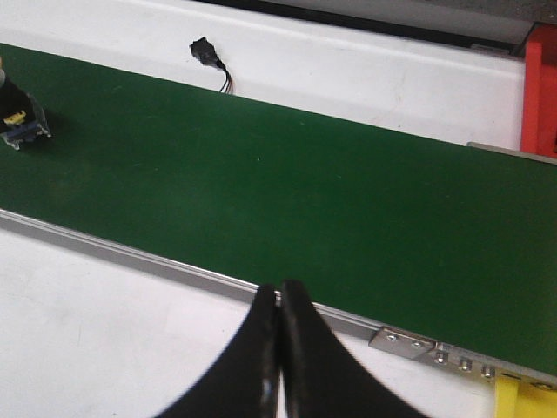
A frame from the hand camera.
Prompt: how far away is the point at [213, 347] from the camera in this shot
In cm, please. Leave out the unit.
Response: 33.3

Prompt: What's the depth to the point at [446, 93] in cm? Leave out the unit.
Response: 42.3

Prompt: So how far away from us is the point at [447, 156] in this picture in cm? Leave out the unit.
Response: 31.3

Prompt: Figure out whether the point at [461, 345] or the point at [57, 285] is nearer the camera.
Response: point at [461, 345]

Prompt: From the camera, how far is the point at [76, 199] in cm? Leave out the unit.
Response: 31.7

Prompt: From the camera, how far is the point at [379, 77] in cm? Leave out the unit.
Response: 43.7

